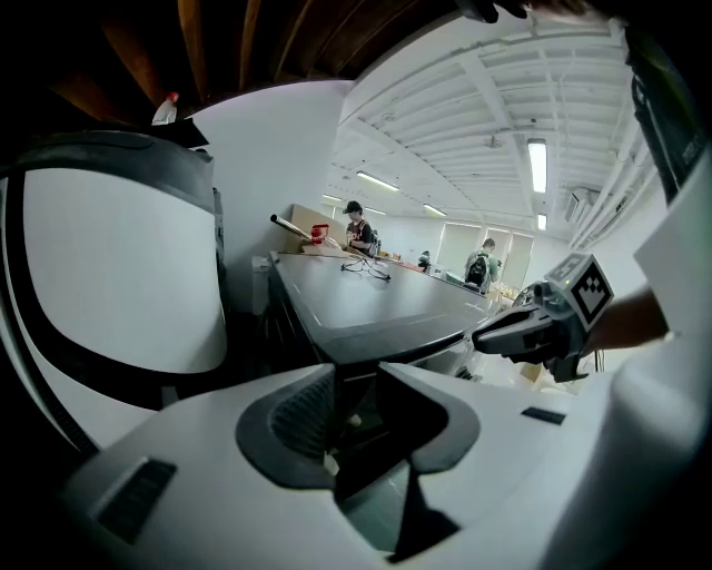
[request] which one closer to camera, the point at 305,297 or the point at 433,207? Answer in a sentence.
[reply] Of the point at 305,297 and the point at 433,207, the one in front from the camera's view is the point at 305,297.
[request] From the camera, how far is the point at 444,160? (in mm) No need to be exact. Answer in a sentence.
[reply] The point at 444,160 appears at a camera distance of 2365 mm.
[request] How much distance separates the camera from the point at 226,226? (in mm) No need to be exact. Answer in a sentence.
[reply] The point at 226,226 lies at roughly 1065 mm from the camera.
[request] From the camera's point of view, which is nearer: the point at 434,172 or the point at 318,134? Answer in a sentence.
[reply] Of the point at 434,172 and the point at 318,134, the one in front from the camera's view is the point at 318,134.
[request] What's the distance from my viewpoint to the point at 327,300? (in mm) No need to be exact. Answer in a sentence.
[reply] The photo places the point at 327,300 at a depth of 243 mm.
